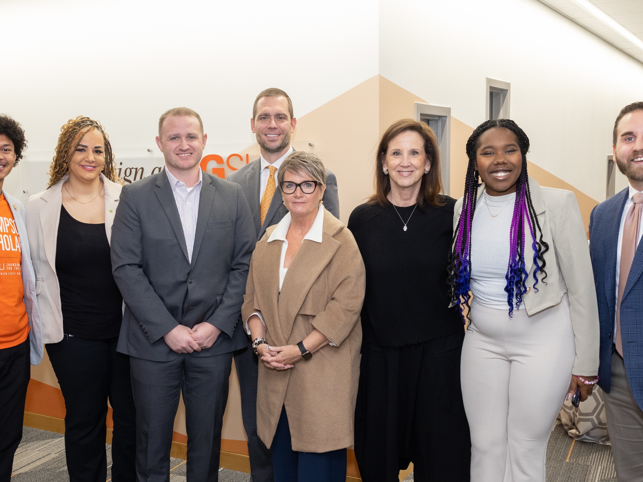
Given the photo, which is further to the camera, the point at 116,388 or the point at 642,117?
the point at 116,388

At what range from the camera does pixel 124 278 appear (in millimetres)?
2953

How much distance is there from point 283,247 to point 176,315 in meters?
0.53

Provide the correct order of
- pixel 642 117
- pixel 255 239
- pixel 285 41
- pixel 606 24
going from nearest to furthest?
pixel 642 117 → pixel 255 239 → pixel 285 41 → pixel 606 24

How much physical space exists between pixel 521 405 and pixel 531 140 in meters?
4.22

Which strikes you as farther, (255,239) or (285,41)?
(285,41)

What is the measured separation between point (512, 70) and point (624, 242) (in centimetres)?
355

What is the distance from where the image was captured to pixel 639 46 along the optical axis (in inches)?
377

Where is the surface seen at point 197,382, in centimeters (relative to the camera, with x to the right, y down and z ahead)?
(-50, 58, 305)

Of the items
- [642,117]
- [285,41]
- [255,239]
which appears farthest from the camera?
[285,41]

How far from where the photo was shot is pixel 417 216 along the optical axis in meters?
2.86

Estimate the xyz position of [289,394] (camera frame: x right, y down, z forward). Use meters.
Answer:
(-0.12, 0.58, 2.84)

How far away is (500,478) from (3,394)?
6.24 ft

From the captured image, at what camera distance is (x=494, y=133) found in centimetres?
269

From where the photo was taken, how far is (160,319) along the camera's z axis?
2.91 metres

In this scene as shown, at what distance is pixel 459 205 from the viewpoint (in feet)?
9.32

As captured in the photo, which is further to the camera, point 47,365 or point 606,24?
point 606,24

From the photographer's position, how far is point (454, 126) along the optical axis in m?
4.86

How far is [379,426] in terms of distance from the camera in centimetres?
292

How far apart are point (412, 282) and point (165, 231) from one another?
97cm

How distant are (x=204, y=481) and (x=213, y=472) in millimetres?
51

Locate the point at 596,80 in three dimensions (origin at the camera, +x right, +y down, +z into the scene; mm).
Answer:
(2874, -1679, 8602)

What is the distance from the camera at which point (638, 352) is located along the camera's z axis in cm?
259
